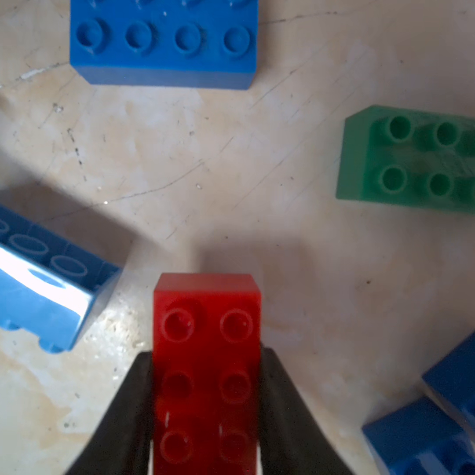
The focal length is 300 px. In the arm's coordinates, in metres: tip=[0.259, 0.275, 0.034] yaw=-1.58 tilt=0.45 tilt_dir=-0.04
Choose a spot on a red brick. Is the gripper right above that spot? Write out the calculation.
Red brick: pixel (206, 312)
Going straight down, the gripper lands at: (203, 376)
Error right in the picture ≈ 0.001 m
Error up in the picture ≈ 0.023 m
Picture right, in the arm's axes = (cos(yaw), sin(yaw)) = (cos(-1.58), sin(-1.58)) = (-0.009, -1.000)
Picture up, in the arm's axes = (-sin(yaw), cos(yaw)) = (1.000, -0.009)
Move = error right × picture right + error up × picture up = 0.001 × (-0.009, -1.000) + 0.023 × (1.000, -0.009) = (0.023, -0.001) m
Target = tip + move = (0.259, 0.275) + (0.023, -0.001) = (0.282, 0.274) m
Distance to move = √(0.023² + (-0.001)²) = 0.023 m
Lined up (within 0.02 m)? 0.023 ≥ 0.02, so no
